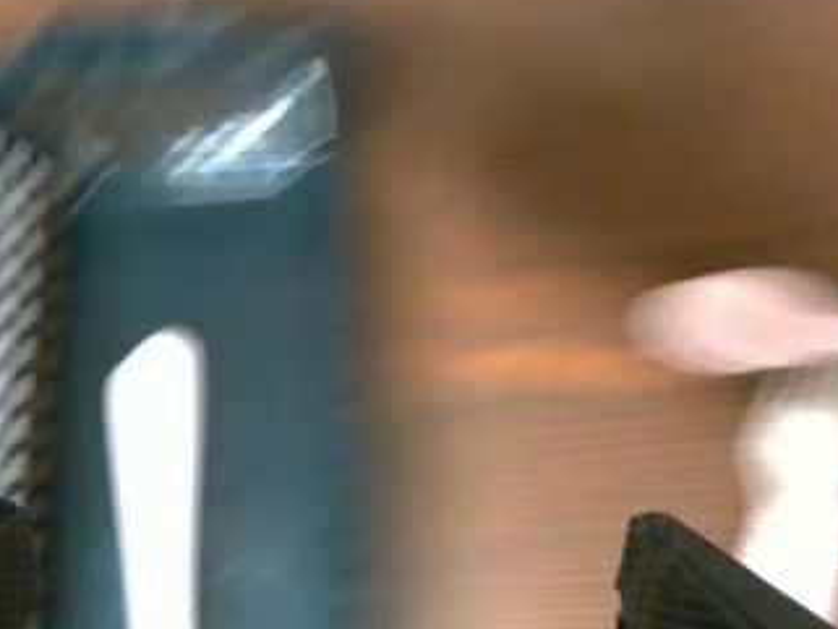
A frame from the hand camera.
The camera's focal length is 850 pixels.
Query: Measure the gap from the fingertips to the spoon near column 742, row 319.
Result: Approximately 253 mm.
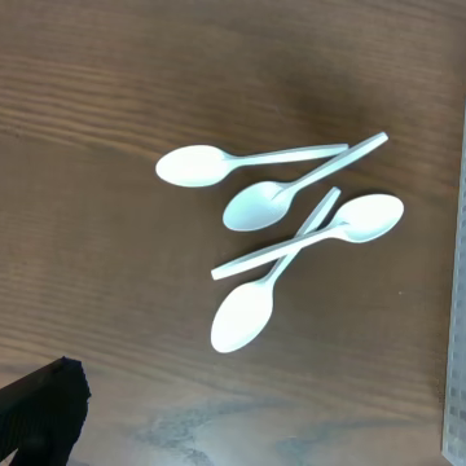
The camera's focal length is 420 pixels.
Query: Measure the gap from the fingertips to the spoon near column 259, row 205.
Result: Approximately 265 mm.
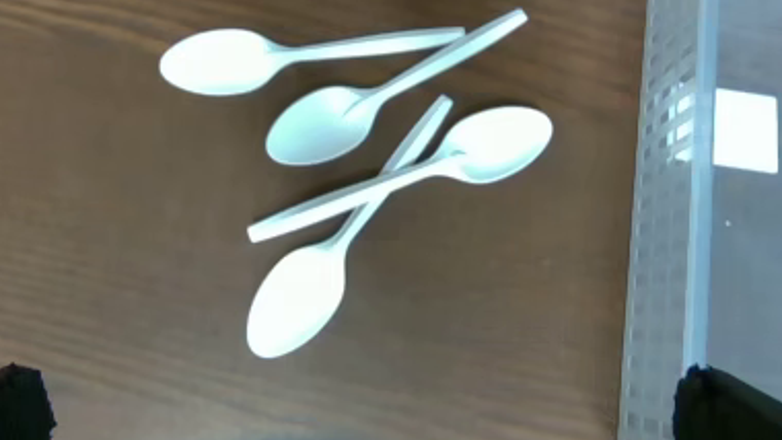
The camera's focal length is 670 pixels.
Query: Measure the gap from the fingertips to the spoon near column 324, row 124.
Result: Approximately 266 mm.
